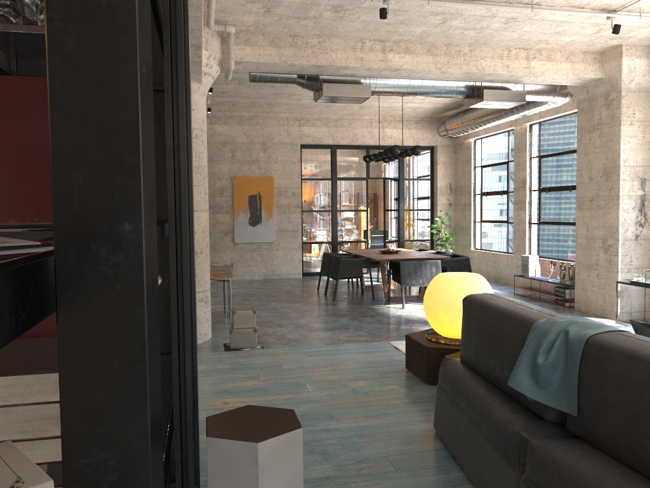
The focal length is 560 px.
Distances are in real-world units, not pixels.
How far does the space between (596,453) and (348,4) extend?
5.25 meters

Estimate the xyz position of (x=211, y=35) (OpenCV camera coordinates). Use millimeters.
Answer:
(-1283, -2354, 6373)

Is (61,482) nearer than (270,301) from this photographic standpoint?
Yes

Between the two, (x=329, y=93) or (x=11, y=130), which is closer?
(x=11, y=130)

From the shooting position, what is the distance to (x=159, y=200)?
84.2 inches

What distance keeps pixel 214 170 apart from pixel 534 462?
1160cm

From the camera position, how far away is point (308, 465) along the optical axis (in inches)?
93.8

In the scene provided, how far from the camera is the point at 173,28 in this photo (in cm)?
122

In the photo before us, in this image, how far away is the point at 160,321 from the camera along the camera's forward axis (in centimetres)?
216

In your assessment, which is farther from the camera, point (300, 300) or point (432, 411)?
point (300, 300)

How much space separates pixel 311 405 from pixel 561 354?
1642 mm

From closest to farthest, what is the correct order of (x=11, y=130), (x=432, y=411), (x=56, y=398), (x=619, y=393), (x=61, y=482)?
(x=61, y=482), (x=56, y=398), (x=11, y=130), (x=619, y=393), (x=432, y=411)

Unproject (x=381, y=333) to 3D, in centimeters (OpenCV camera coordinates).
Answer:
(70, 112, 706)

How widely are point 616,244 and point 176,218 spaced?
778 centimetres

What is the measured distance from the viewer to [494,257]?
39.5 feet

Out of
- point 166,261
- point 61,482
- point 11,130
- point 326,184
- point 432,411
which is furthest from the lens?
point 326,184

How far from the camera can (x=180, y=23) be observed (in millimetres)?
1166

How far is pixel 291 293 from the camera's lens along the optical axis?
10581mm

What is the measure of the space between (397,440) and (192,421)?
5.37 feet

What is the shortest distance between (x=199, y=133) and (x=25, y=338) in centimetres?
530

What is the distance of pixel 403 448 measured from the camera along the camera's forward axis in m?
2.54

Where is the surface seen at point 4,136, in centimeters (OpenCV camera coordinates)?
(-74, -25, 130)

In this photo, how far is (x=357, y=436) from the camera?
2.69m
